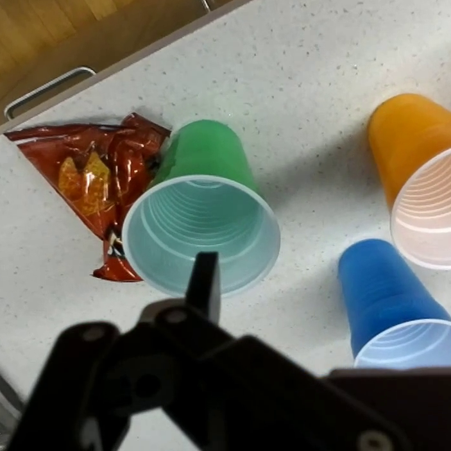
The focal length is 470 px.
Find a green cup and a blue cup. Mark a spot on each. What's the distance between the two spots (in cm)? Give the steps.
Green cup: pixel (200, 212), depth: about 34.2 cm
Blue cup: pixel (389, 291), depth: about 36.1 cm
Gap in the image plane: about 15.5 cm
Depth gap = 36.1 - 34.2 = 1.9 cm
Distance = sqrt(gap in the image plane^2 + depth gap^2) = sqrt(15.5^2 + 1.9^2) = 15.6 cm
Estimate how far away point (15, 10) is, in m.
1.07
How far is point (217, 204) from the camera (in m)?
0.35
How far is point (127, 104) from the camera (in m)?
0.34
